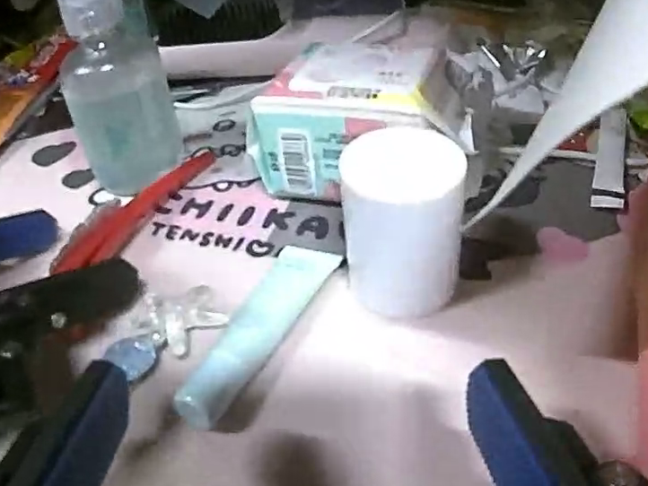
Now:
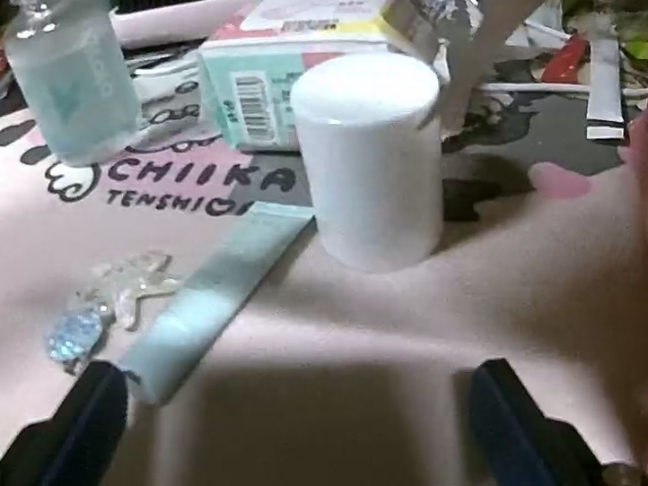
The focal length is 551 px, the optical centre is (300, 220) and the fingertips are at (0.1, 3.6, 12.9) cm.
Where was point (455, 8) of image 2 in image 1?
[481, 80]
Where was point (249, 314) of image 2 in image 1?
[287, 350]
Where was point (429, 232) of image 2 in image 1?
[446, 287]
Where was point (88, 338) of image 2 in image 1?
[143, 363]
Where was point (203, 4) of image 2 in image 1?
[241, 45]
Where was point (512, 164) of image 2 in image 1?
[522, 226]
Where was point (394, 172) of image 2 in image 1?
[422, 236]
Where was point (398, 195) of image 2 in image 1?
[423, 255]
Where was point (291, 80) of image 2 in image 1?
[334, 142]
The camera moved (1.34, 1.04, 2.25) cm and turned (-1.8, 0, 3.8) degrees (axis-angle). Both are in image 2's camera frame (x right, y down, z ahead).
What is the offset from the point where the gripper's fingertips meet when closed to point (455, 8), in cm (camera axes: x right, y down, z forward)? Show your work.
In image 1: (481, 80)
Lens distortion: too large to triangulate
Depth: about 19.8 cm
Right of the camera: about 6.1 cm
Down from the camera: about -8.3 cm
Offset = (right, down, depth) - fingertips = (6.1, -8.3, 19.8) - (0.1, 3.6, 12.9) = (6.0, -11.9, 6.9) cm
If I closed now, would that point be between the fingertips? no
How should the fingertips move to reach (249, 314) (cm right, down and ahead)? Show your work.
In image 1: (287, 350)
Lens distortion: small
Corrected for the turn = (287, 350) rotated by (1.8, 0, -3.8) degrees = (295, 332)
Parallax in x = 295 - 249 = 46 px
Pixels from centre = 295 - 300 = -5 px
Depth = (focal length * move right - pixels from centre * move ahead) / parallax = (551 * 1.34 - (-5) * 2.25) / 46 = (738.34 - (-11.25)) / 46 = 749.59 / 46 = 16.3 cm
Right of the camera = (x - centre x) * depth / focal length = (249 - 300) * 16.3 / 551 = -1.5 cm
Down from the camera = (y - centre y) * depth / focal length = (314 - 220) * 16.3 / 551 = 2.8 cm
Offset = (right, down, depth) - fingertips = (-1.5, 2.8, 16.3) - (0.1, 3.6, 12.9) = (-1.6, -0.8, 3.4) cm
If I closed now, would that point be between the fingertips? no
